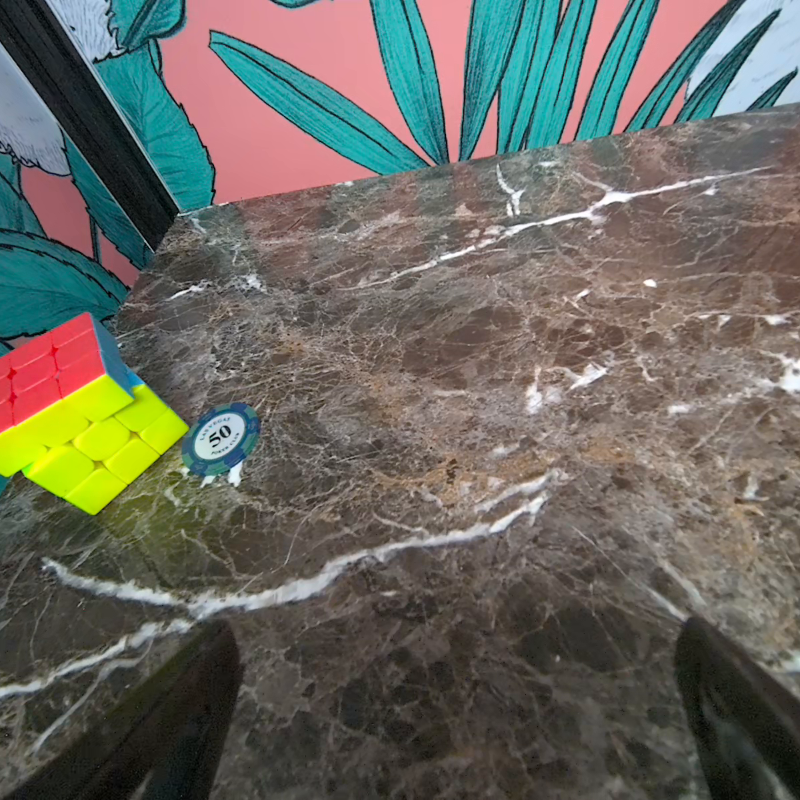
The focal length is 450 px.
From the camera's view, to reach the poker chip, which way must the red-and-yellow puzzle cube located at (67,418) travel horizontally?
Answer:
right
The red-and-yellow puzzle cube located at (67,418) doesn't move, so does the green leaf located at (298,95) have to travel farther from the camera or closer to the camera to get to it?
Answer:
closer
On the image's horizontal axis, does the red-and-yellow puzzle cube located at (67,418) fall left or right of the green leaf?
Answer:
left
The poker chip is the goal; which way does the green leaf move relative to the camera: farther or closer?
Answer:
closer
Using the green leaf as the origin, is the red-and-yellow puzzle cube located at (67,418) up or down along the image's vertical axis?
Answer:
down
